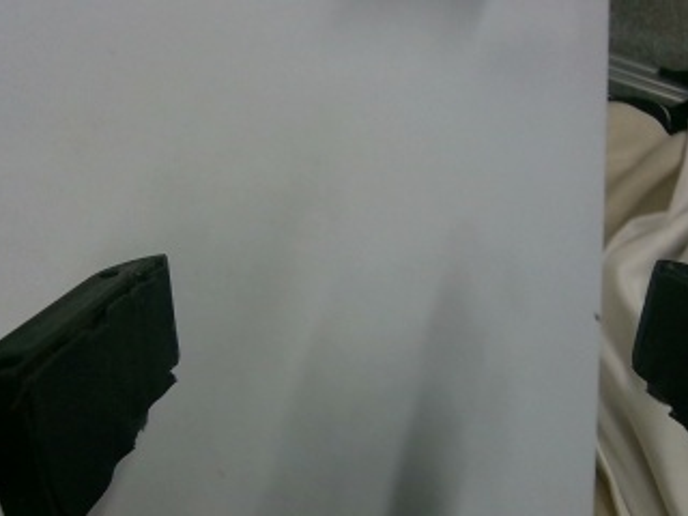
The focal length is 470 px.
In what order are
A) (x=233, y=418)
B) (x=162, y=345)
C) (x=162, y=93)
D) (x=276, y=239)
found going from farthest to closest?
(x=162, y=93), (x=276, y=239), (x=233, y=418), (x=162, y=345)

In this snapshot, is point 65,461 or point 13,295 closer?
point 65,461

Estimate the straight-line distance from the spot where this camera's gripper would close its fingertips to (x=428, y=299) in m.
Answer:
0.052

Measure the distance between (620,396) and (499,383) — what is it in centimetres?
7.7

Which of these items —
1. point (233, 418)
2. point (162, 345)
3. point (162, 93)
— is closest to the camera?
point (162, 345)

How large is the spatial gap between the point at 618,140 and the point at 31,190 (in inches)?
11.47

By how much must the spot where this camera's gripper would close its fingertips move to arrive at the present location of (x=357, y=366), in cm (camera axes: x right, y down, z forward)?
(-0.9, 2.7, 3.7)

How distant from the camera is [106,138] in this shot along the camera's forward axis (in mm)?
180

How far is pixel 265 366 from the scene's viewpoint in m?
0.147

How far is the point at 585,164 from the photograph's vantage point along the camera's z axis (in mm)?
196

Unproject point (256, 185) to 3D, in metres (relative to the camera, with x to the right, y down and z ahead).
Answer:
(-0.032, -0.027, 0.177)

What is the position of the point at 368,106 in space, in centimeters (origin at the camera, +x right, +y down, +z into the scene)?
(1.1, -6.5, 20.0)

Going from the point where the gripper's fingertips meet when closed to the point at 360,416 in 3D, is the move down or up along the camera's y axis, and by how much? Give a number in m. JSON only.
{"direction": "down", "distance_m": 0.041}

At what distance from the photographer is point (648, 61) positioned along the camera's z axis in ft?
3.784

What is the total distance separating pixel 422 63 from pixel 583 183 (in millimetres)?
90

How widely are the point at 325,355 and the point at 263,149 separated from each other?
0.280ft

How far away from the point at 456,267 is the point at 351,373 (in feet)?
0.180

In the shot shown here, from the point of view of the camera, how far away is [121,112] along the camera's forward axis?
0.610 ft

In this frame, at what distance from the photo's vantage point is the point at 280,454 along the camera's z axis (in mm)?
137

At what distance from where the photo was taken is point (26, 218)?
0.162 metres

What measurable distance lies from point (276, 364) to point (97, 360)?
0.085 metres

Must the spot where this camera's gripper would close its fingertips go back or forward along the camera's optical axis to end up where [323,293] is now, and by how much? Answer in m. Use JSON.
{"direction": "forward", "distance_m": 0.047}

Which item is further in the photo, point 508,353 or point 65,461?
point 508,353

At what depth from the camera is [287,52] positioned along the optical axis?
8.24 inches

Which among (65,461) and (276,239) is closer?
(65,461)

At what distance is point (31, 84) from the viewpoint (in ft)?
0.617

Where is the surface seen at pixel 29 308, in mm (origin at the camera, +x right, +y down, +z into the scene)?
(-99, 16, 149)
